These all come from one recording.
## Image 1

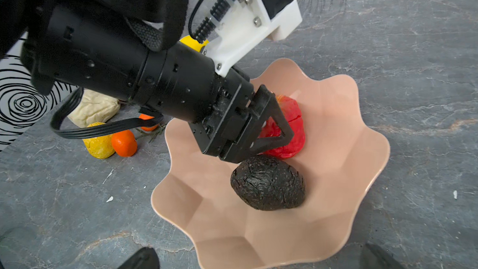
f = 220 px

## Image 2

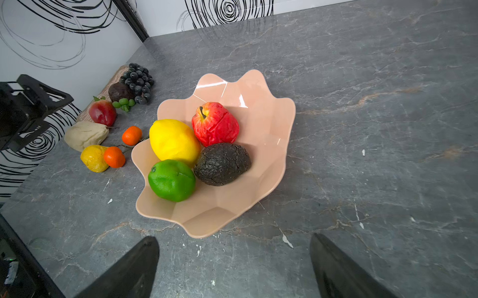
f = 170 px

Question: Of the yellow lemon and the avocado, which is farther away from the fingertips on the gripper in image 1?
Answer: the yellow lemon

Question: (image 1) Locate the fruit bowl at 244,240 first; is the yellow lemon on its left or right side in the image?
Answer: left

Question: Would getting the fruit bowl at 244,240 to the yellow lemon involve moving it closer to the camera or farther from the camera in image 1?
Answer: farther

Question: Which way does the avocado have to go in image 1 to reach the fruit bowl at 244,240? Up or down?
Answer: down

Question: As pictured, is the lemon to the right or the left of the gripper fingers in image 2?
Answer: left

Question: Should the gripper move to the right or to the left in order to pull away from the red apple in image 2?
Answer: right

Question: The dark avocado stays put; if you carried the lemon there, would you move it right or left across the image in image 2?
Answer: right

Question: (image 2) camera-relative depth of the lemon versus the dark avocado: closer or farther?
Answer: farther

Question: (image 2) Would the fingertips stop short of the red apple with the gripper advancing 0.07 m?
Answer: yep

